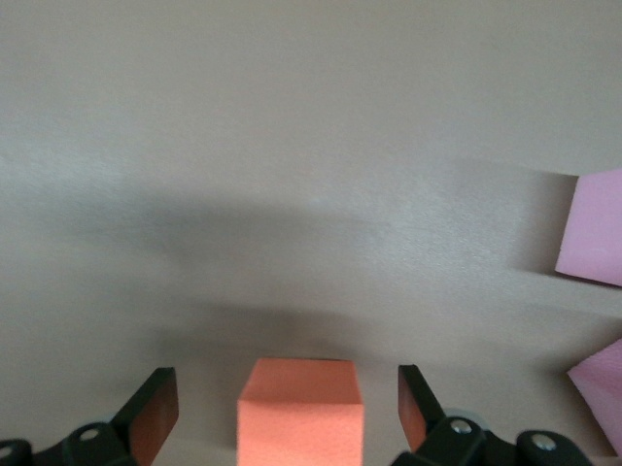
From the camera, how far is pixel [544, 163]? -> 23.3 cm.
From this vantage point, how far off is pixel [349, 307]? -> 23.6 cm.
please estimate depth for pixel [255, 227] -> 23.7 cm.
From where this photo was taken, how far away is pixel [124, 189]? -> 23.9 cm.
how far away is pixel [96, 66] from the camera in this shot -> 23.9 cm.
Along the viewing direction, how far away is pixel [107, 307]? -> 23.9 cm.
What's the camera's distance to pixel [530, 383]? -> 23.4 cm.
